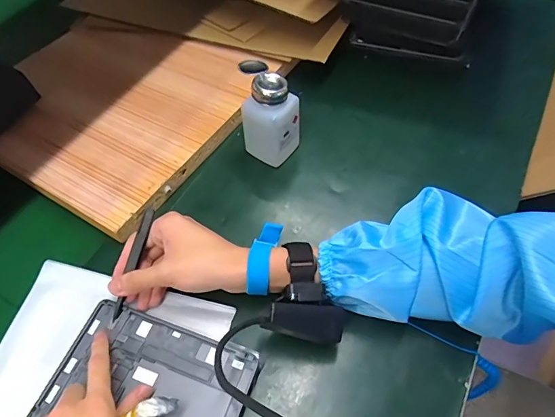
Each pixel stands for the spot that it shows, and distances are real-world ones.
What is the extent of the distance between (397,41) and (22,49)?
1092mm

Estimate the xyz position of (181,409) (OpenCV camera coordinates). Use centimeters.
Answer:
(-8.2, 17.2, 34.7)

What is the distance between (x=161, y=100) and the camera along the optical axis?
551mm

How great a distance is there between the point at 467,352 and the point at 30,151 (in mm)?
548

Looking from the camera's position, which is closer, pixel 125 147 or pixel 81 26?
pixel 125 147

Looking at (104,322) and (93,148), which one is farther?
(93,148)

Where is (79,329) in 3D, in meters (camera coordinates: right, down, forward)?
(-0.188, 0.115, 0.386)

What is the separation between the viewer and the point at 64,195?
1.512 feet

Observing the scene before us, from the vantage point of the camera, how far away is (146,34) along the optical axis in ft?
2.13

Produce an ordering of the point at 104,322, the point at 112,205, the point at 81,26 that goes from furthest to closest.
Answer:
the point at 81,26 > the point at 112,205 > the point at 104,322

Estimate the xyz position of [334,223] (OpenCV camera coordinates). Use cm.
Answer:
(6.6, 1.8, 46.6)

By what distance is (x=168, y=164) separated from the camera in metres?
0.48

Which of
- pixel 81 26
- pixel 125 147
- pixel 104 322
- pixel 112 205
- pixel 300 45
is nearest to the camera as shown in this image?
pixel 104 322

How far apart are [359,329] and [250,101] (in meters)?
0.27

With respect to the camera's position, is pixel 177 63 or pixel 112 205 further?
pixel 177 63

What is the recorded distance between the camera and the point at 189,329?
1.250 feet

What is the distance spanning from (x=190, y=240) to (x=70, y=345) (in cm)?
15.3

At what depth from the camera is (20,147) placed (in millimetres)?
517

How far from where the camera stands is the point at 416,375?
36.7 centimetres

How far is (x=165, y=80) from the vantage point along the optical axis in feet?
1.89

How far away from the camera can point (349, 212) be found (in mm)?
468

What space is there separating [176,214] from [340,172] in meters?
0.21

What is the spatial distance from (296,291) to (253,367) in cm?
8.0
